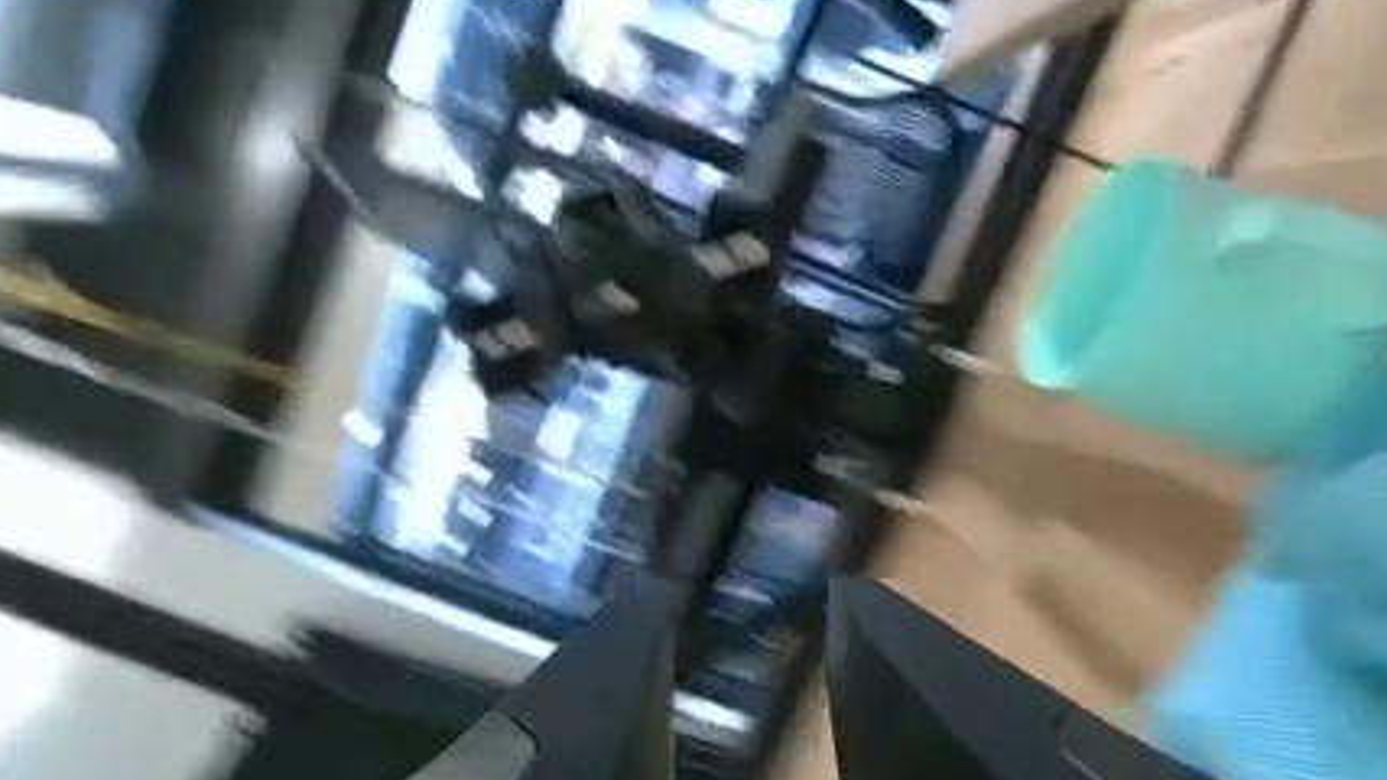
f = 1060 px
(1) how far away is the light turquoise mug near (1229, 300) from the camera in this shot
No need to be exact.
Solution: It's 32 centimetres away.
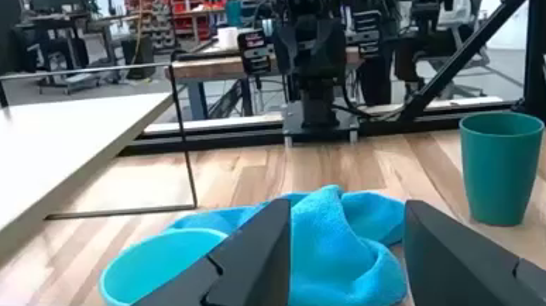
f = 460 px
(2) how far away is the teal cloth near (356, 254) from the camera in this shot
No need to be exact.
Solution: It's 37 centimetres away.
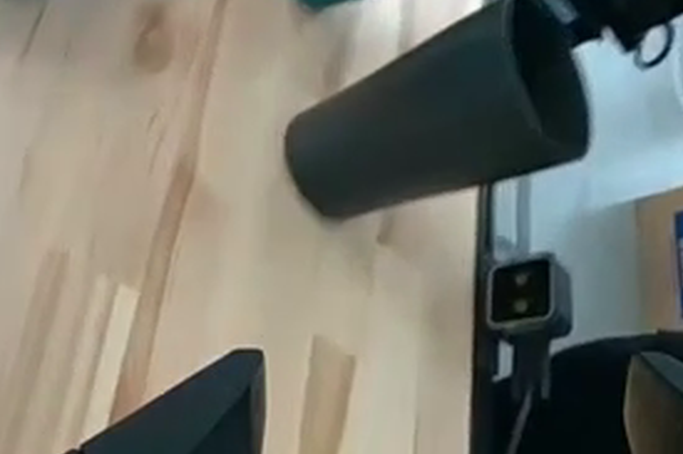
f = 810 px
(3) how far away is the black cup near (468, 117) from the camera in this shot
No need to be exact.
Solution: It's 33 centimetres away.
